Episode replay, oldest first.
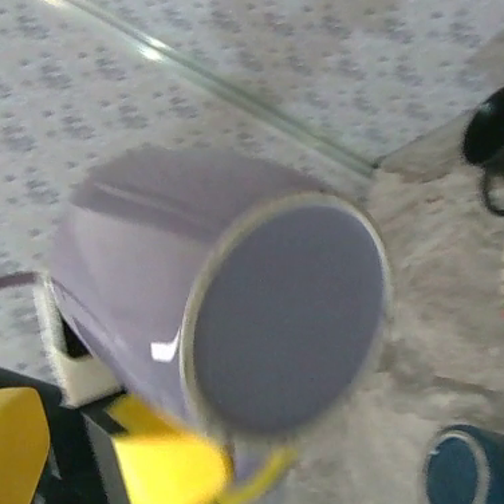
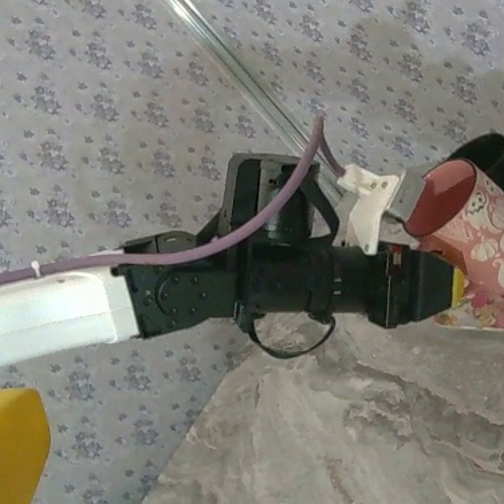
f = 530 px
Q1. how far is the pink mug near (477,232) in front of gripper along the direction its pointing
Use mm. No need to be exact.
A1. 337

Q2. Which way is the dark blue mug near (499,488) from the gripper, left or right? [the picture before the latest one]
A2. right

